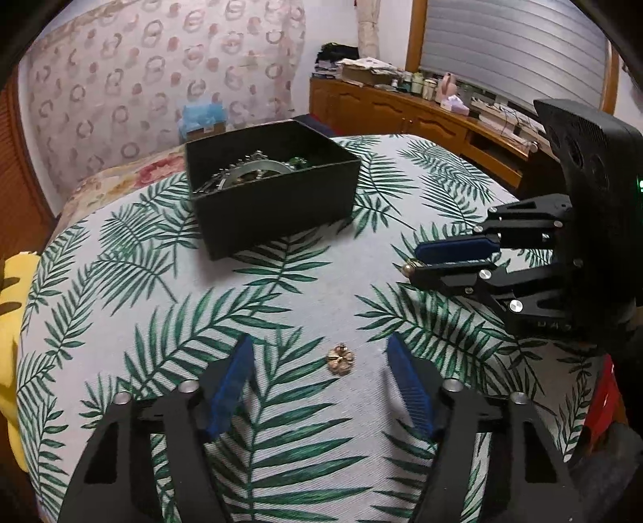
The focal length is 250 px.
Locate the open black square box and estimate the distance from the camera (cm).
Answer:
<277, 201>, 16.5 centimetres
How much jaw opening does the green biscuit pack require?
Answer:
This image doesn't seem to have a green biscuit pack in it.
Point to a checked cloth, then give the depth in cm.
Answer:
I don't see any checked cloth in this image.
